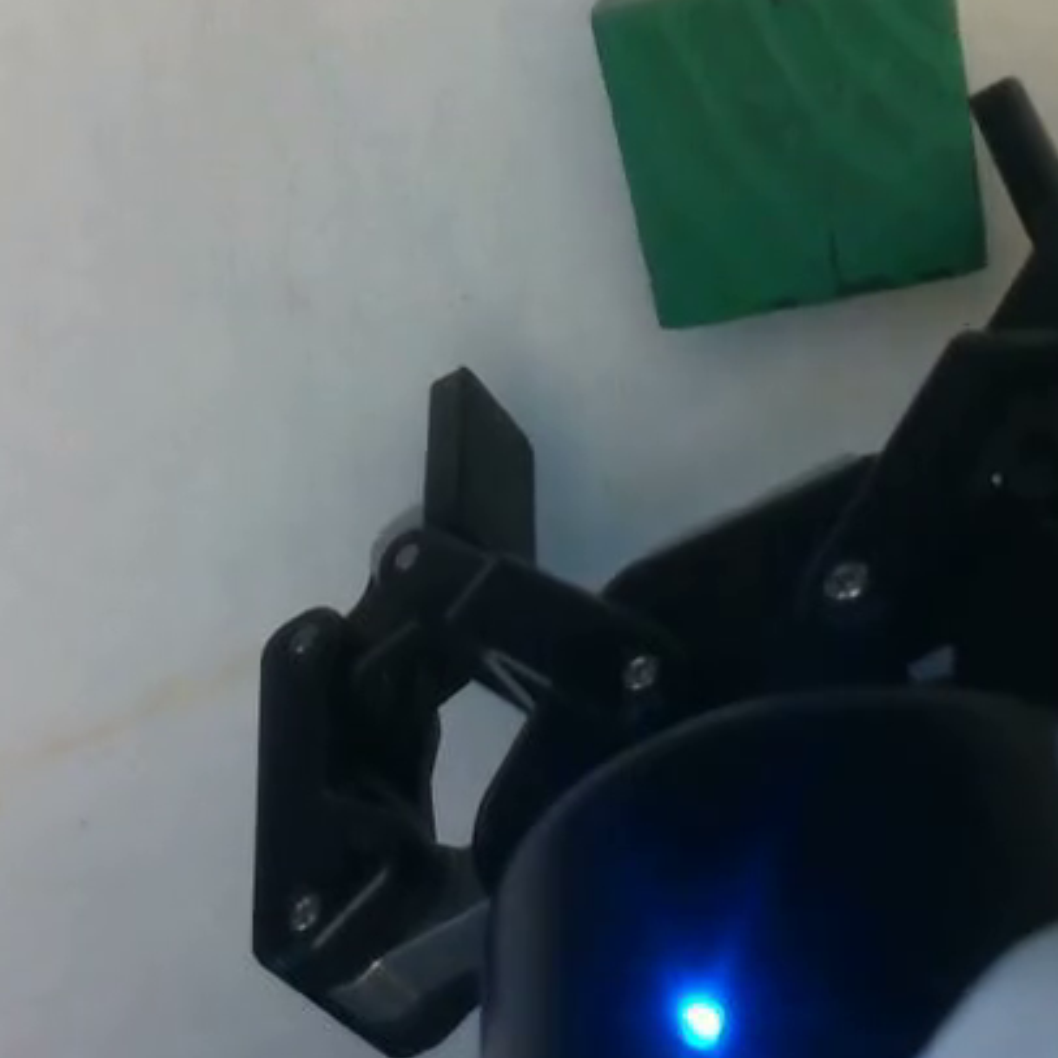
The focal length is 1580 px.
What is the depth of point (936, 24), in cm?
21.2
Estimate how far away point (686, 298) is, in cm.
23.7
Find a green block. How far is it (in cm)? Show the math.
Position in the image: (780, 58)
Edge pixels: (620, 144), (962, 72)
Span in the image = √((962 − 620)² + (144 − 72)²) = 349 px
Physical span ≈ 4.7 cm
Depth = focal length × physical span / span in the image = 1580 × 4.7 / 349 = 21.3 cm
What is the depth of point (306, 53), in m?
0.277
